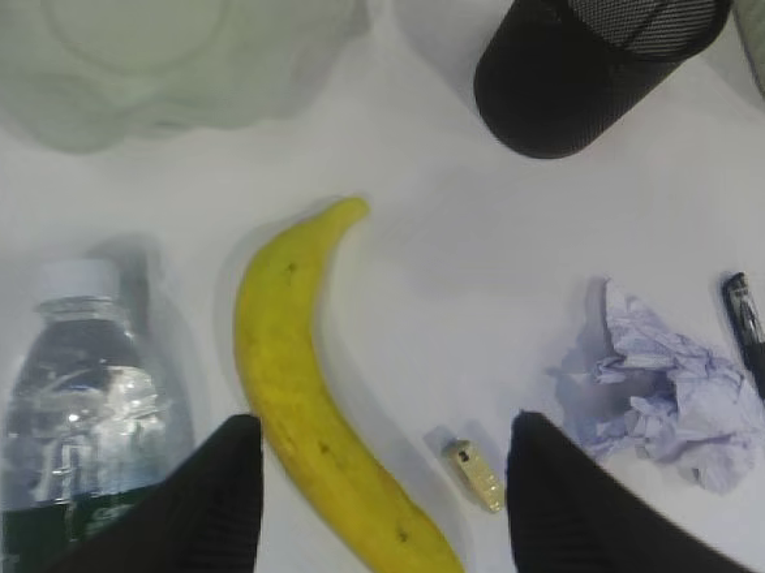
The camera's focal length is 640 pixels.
(1) If only the left half of the picture were blacked out, would the paper at 696,422 be mostly blacked out too?
Options: no | yes
Solution: no
(2) Is the paper at 696,422 lost if only the right half of the frame is kept?
Options: no | yes
Solution: no
